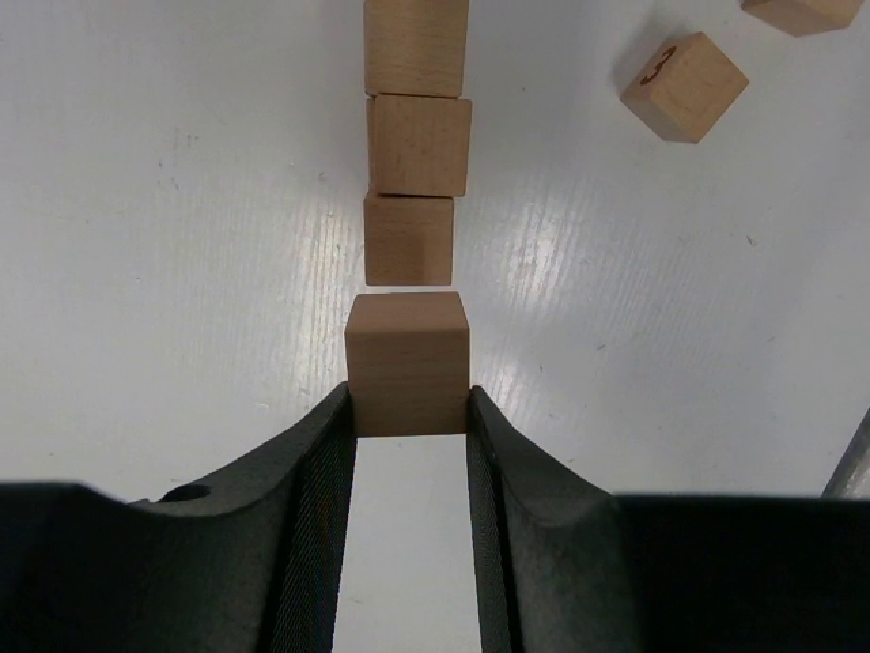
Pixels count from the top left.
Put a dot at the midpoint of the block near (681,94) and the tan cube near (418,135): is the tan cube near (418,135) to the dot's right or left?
Left
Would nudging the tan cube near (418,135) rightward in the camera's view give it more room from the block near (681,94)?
No
